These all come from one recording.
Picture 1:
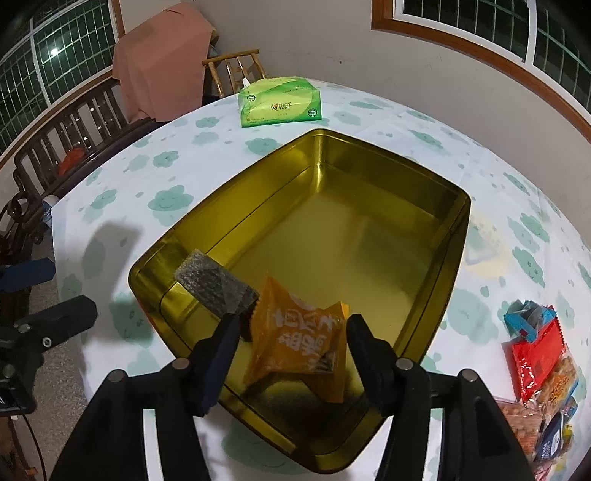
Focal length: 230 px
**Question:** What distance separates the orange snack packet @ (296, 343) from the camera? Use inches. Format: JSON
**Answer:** {"estimate_in": 4.6}

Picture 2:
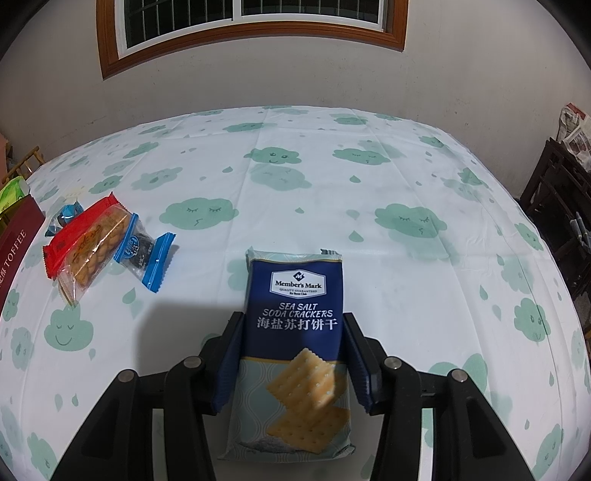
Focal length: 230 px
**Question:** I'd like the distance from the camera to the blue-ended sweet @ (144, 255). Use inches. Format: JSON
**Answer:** {"estimate_in": 5.4}

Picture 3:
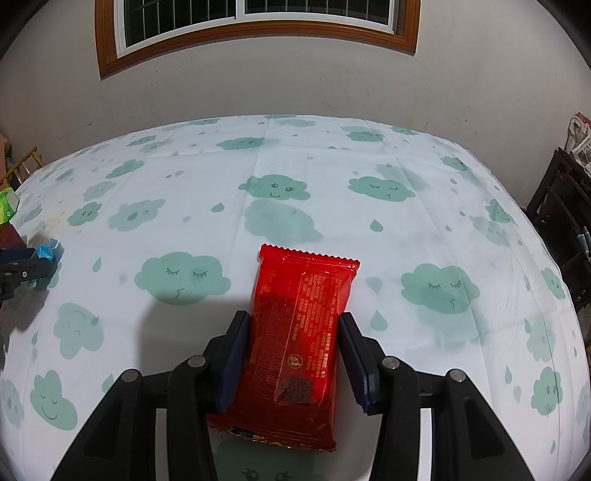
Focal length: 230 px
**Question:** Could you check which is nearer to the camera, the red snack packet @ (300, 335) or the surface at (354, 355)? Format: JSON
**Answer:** {"estimate": "surface at (354, 355)"}

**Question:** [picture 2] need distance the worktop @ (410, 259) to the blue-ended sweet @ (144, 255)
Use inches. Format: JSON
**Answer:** {"estimate_in": 7.5}

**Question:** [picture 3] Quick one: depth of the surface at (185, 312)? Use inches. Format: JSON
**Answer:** {"estimate_in": 4.9}

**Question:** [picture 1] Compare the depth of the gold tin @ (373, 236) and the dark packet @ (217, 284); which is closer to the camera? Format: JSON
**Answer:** {"estimate": "dark packet"}

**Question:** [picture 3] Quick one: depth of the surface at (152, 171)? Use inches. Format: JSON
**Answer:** {"estimate_in": 9.7}

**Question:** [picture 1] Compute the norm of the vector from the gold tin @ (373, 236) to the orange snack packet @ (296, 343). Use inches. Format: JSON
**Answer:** {"estimate_in": 4.9}

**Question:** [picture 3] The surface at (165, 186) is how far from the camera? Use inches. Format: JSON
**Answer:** {"estimate_in": 8.7}

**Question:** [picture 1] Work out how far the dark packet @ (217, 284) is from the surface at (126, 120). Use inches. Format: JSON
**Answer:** {"estimate_in": 104.6}

